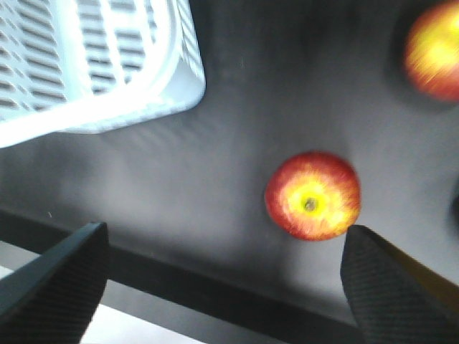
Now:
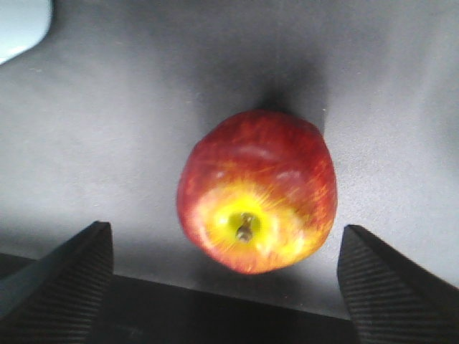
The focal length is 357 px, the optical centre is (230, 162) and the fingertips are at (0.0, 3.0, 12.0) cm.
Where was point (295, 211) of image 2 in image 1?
[339, 195]
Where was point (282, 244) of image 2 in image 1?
[330, 213]
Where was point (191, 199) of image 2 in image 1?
[281, 184]
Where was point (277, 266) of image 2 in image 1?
[324, 231]
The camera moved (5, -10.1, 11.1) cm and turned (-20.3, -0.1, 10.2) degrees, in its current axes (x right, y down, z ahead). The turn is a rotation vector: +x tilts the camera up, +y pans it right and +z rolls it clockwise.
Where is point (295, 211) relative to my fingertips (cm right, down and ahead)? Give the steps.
Same point in image 1: (339, 195)
Lens distortion: small
Without the rotation = (339, 195) rotated by (20.3, 0.1, -10.2) degrees = (337, 46)
Shift in y = 46 - 211 = -165 px
Pixels from centre = 46 - 162 = -116 px
Depth = (focal length × move down - pixels from centre × move ahead) / shift = (357 × (-10.1) - (-116) × 11.1) / (-165) = (-3605.7 - (-1287.6)) / (-165) = -2318.1 / (-165) = 14.0 cm
Right of the camera = (x - centre x) × depth / focal length = (295 - 230) × 14.0 / 357 = 2.5 cm
Down from the camera = (y - centre y) × depth / focal length = (211 - 162) × 14.0 / 357 = 1.9 cm
Offset = (right, down, depth) - fingertips = (2.5, 1.9, 14.0) - (0.0, 3.0, 12.0) = (2.5, -1.1, 2.0) cm
Is that point where the fingertips would close? no
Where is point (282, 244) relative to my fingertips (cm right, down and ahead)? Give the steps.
Same point in image 1: (330, 213)
Lens distortion: small
Without the rotation = (330, 213) rotated by (20.3, 0.1, -10.2) degrees = (329, 66)
Shift in y = 66 - 244 = -178 px
Pixels from centre = 66 - 162 = -96 px
Depth = (focal length × move down - pixels from centre × move ahead) / shift = (357 × (-10.1) - (-96) × 11.1) / (-178) = (-3605.7 - (-1065.6)) / (-178) = -2540.1 / (-178) = 14.3 cm
Right of the camera = (x - centre x) × depth / focal length = (282 - 230) × 14.3 / 357 = 2.1 cm
Down from the camera = (y - centre y) × depth / focal length = (244 - 162) × 14.3 / 357 = 3.3 cm
Offset = (right, down, depth) - fingertips = (2.1, 3.3, 14.3) - (0.0, 3.0, 12.0) = (2.1, 0.3, 2.3) cm
Is that point where the fingertips would close? no
